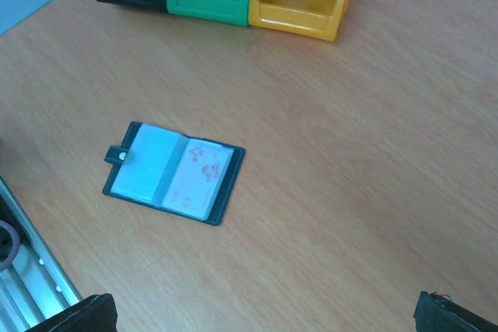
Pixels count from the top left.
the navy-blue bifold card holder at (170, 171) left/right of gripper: left
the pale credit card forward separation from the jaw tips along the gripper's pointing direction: 27.8 cm
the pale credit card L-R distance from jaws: left by 8.6 cm
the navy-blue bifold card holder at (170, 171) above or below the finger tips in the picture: above
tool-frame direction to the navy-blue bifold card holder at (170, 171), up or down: down
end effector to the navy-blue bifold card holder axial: 29.9 cm
